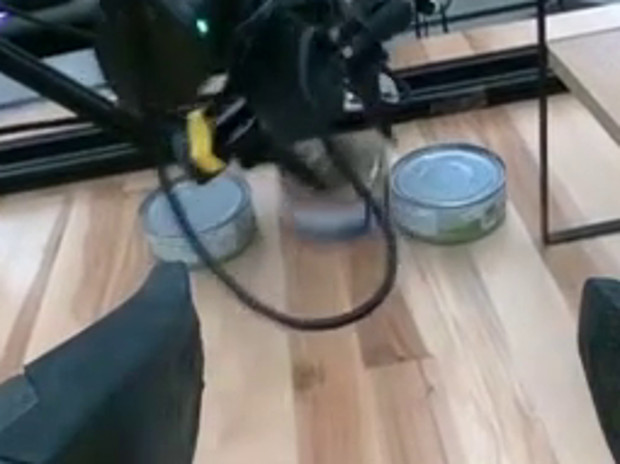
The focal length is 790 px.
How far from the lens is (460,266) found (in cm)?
54.2

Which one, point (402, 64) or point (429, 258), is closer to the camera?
point (429, 258)

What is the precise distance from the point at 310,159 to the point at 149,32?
6.75 inches

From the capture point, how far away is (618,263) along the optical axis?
51.8 centimetres

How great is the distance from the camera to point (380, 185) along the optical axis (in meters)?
0.588

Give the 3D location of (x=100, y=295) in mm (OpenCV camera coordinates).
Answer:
(-152, 45, 583)

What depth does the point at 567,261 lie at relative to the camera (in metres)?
0.529

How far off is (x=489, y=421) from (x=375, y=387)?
0.070 m

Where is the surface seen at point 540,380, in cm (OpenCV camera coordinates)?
(13.1, 8.3, 44.9)

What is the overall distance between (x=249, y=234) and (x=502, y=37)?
1.313ft

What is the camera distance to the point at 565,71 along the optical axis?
1.449 ft

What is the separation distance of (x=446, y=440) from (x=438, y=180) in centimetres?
20.9

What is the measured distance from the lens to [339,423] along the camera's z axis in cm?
45.0

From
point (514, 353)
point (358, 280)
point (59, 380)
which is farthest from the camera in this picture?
point (358, 280)

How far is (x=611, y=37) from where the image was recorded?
459mm

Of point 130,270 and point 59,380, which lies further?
point 130,270

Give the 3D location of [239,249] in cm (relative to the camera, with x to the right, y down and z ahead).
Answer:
(-5.2, 1.2, 59.3)

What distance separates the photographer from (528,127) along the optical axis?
0.680m

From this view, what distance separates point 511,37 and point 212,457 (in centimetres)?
57.1

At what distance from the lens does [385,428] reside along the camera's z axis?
441 mm

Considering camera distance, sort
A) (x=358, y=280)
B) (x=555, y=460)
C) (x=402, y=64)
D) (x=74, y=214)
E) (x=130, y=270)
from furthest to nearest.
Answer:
1. (x=402, y=64)
2. (x=74, y=214)
3. (x=130, y=270)
4. (x=358, y=280)
5. (x=555, y=460)

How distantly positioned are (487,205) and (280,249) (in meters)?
0.155
